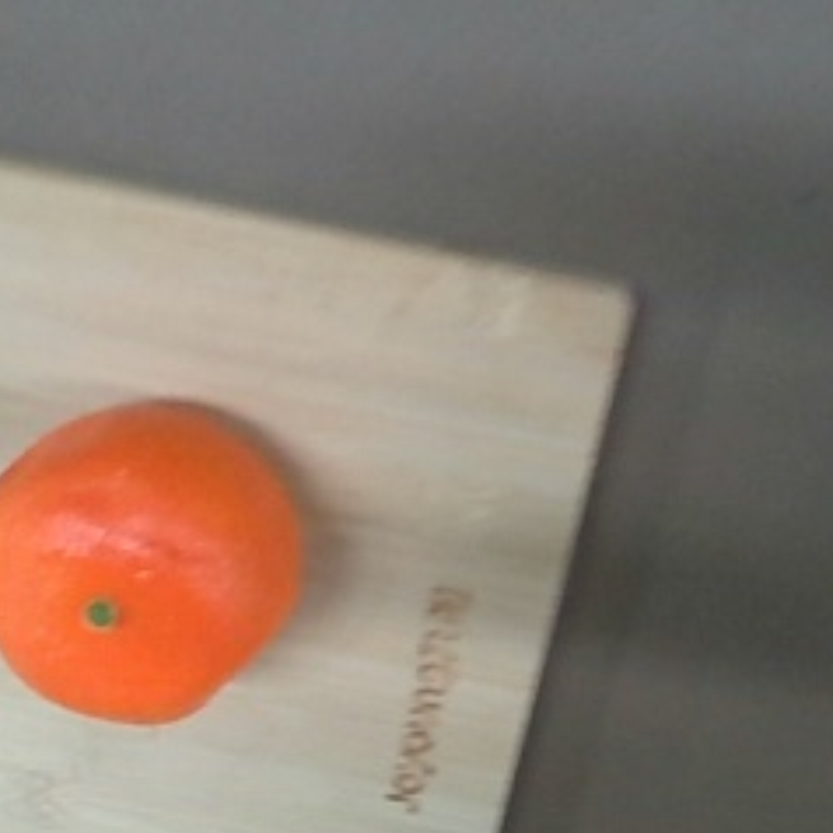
To pick up the orange @ 138,537, how wide is it across? -> around 7.5 cm
